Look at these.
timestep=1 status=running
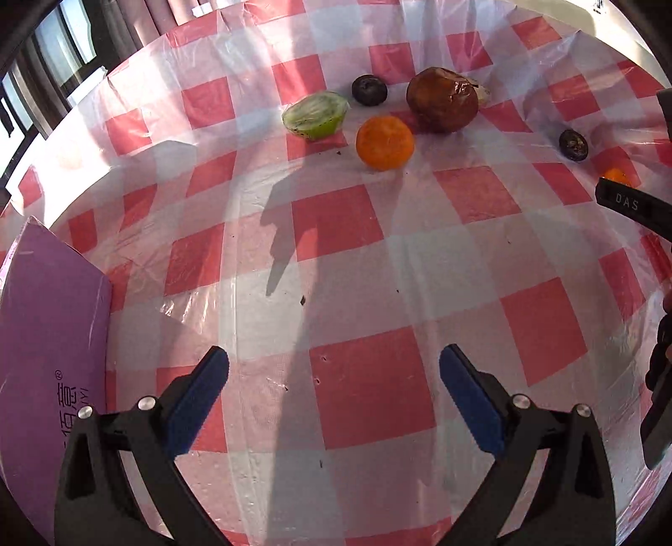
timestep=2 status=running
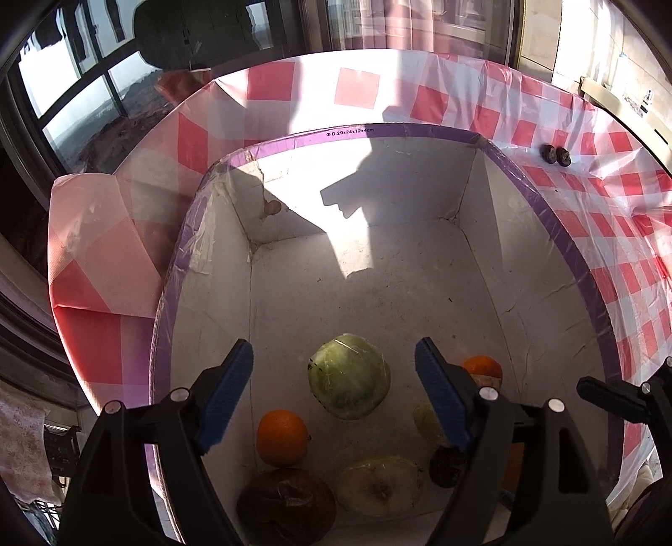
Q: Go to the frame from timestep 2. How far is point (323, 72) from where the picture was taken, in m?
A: 0.247
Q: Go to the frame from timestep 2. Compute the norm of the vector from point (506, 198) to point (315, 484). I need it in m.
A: 0.261
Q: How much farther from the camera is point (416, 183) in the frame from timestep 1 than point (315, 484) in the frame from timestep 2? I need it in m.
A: 0.049
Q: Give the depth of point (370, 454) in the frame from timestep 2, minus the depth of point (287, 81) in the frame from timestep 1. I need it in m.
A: -0.058
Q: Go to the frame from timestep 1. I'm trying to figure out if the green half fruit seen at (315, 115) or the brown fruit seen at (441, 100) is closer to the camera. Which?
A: brown fruit
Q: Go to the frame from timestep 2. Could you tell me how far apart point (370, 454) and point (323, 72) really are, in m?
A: 0.405
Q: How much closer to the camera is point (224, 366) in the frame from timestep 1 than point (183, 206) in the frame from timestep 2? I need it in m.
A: 0.082
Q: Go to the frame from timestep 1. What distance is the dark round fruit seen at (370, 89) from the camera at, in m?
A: 0.227
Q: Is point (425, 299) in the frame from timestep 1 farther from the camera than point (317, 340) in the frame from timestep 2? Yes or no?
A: no
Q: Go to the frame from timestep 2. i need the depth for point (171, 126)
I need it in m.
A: 0.160
